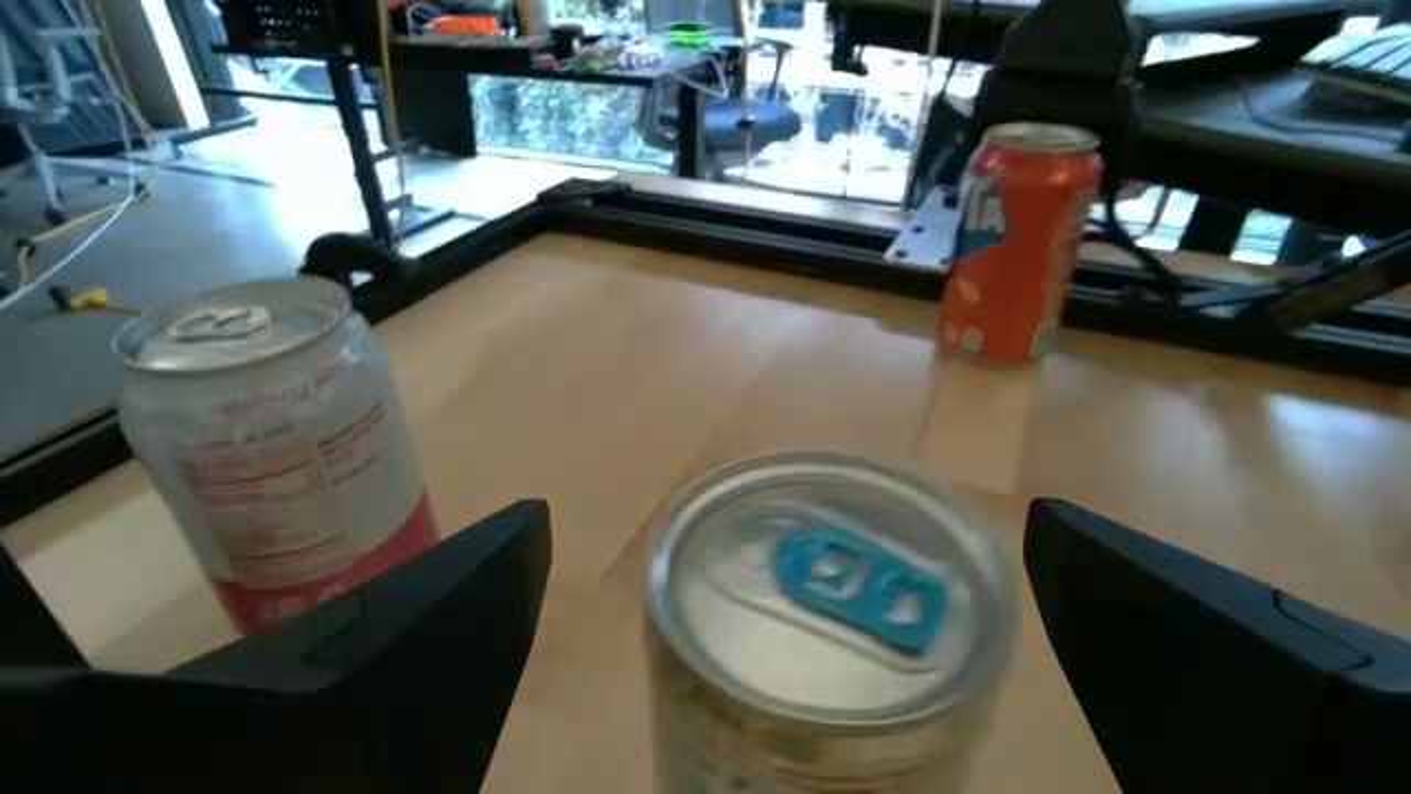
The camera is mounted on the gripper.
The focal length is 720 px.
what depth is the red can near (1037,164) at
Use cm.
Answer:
34.9 cm
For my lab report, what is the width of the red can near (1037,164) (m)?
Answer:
0.061 m
